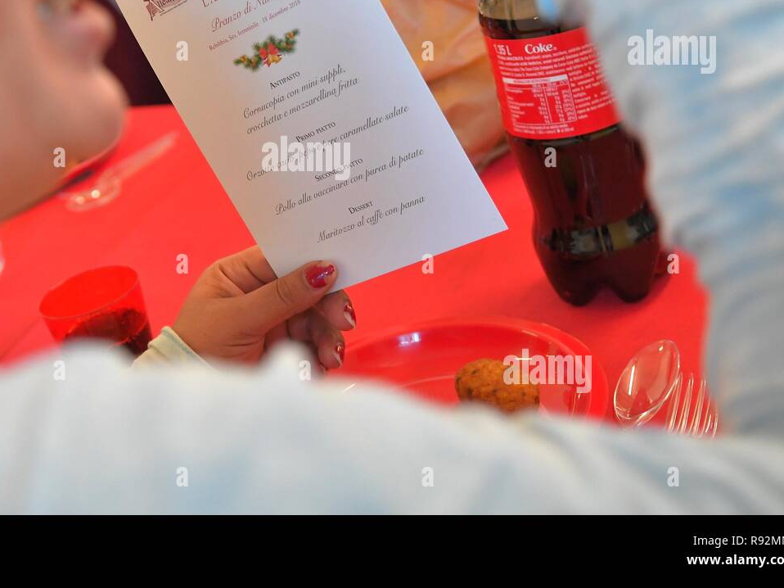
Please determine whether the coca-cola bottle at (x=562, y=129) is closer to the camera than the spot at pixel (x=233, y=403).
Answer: no
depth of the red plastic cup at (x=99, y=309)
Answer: 38.7 inches
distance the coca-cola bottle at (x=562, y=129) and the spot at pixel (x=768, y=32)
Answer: 11.9 inches
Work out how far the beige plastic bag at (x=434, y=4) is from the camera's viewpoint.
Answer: 44.7 inches
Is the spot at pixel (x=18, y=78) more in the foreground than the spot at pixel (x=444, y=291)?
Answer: yes
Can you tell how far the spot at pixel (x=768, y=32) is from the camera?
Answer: 24.1 inches
